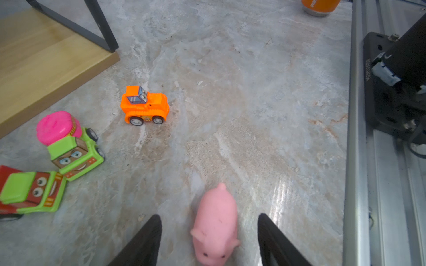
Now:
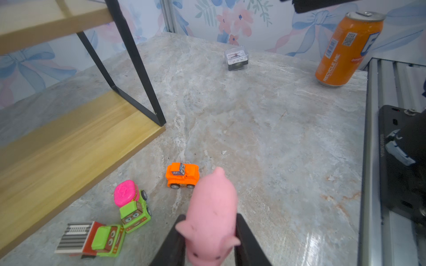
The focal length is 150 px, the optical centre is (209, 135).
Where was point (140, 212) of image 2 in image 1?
[84, 151]
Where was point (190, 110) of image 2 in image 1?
[153, 37]
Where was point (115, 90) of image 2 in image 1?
[37, 7]
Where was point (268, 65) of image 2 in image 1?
out of view
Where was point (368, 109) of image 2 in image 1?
[354, 38]
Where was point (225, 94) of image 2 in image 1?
[198, 20]
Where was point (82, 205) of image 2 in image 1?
out of view
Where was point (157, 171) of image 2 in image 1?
[110, 107]
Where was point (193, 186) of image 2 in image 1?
[162, 120]
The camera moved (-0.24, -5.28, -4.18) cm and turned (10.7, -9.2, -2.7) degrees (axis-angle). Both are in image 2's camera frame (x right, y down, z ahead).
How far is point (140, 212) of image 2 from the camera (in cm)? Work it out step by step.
Match in image 1: (84, 151)
Lens distortion: small, but non-square pixels can throw off triangulation
Depth by eye ≈ 17.5 cm
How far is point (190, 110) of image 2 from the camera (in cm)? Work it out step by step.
Match in image 1: (153, 37)
Lens distortion: small, but non-square pixels can throw off triangulation
Depth by eye ≈ 31.7 cm
